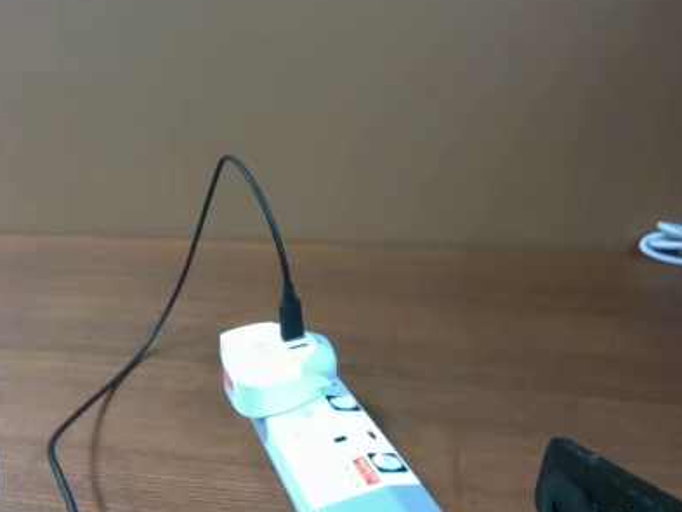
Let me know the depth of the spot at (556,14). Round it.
55 cm from the camera.
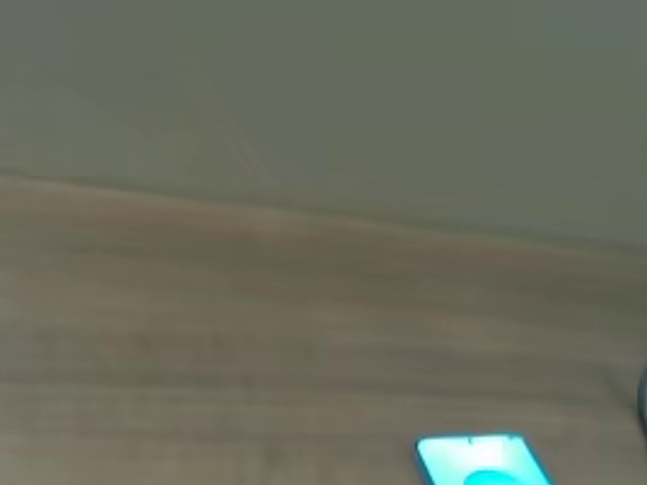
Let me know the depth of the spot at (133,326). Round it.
48 cm from the camera.
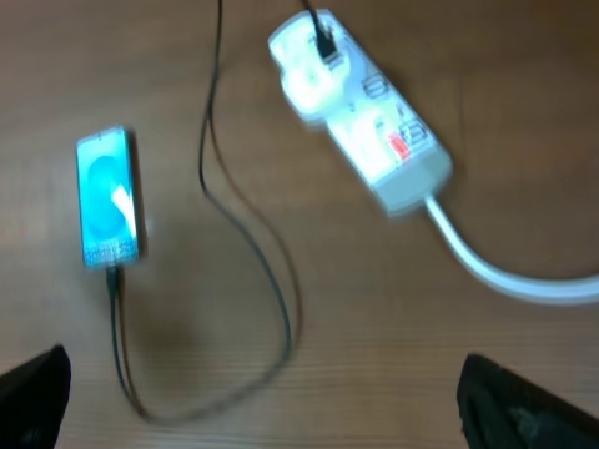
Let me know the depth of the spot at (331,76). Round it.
33 cm from the camera.
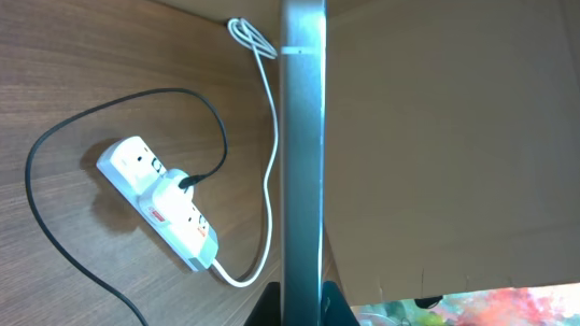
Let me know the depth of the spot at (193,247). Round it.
47 cm from the camera.
